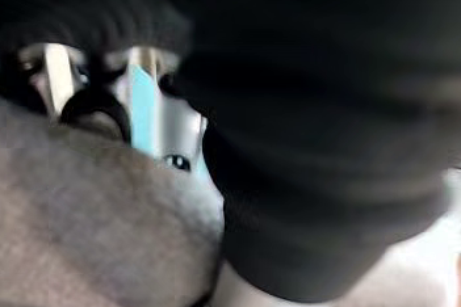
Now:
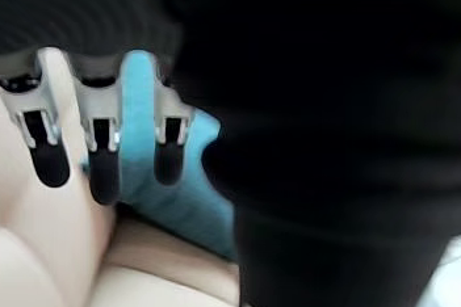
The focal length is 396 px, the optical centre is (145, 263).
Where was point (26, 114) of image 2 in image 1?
on the gripper
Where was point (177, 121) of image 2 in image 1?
on the gripper
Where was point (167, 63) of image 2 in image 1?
on the gripper
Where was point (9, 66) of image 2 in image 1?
on the gripper
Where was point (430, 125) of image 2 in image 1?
on the gripper
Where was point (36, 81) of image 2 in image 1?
on the gripper
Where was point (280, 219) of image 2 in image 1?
on the gripper
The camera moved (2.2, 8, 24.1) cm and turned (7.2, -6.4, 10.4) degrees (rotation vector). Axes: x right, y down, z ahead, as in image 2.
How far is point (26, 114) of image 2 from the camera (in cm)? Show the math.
In image 1: it moves with the camera, so can't triangulate
Depth by eye ≈ 13.7 cm
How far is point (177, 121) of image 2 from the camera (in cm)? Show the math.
In image 1: it moves with the camera, so can't triangulate
Depth by eye ≈ 15.3 cm
